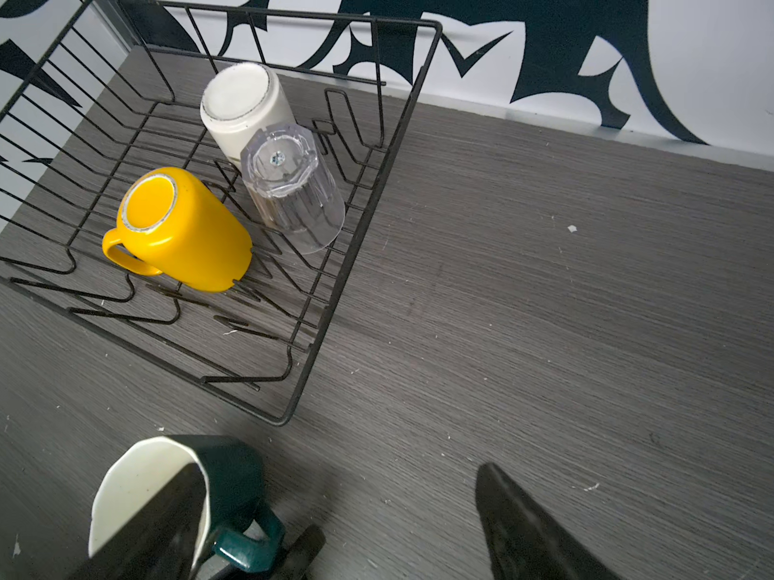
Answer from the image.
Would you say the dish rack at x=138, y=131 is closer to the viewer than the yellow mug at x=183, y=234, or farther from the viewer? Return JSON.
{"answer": "farther"}

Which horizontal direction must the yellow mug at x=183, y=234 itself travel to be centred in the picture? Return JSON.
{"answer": "right"}

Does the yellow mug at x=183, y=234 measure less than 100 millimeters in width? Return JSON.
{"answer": true}

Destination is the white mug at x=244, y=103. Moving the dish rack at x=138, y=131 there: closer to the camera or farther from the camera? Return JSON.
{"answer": "closer"}

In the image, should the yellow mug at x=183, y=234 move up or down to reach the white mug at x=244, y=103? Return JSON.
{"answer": "up"}

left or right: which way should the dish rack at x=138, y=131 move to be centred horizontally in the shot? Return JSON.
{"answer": "right"}

